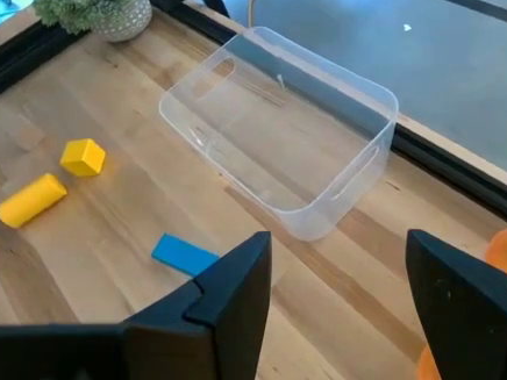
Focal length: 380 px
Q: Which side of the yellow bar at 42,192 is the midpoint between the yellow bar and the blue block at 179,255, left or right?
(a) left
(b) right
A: b
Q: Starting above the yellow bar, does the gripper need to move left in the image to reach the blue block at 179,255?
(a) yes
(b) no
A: b
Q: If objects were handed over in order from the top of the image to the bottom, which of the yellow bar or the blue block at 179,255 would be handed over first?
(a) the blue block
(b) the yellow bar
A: b
